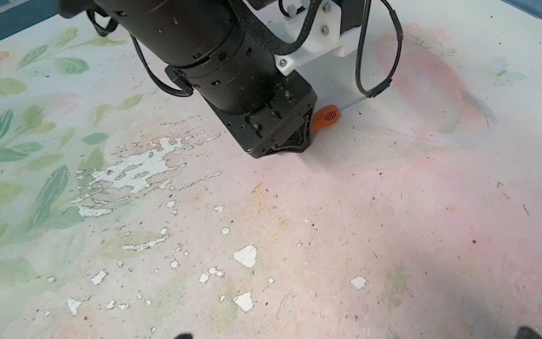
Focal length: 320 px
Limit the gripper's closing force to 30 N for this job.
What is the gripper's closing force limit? The closing force limit is 30 N.
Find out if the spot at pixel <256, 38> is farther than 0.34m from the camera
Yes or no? no
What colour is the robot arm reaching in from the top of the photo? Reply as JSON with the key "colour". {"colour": "black"}
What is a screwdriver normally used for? Turning screws
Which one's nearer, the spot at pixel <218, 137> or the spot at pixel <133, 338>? the spot at pixel <133, 338>
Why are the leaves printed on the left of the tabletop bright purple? They aren't purple; they're green.
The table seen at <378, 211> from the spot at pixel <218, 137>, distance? ~0.189m
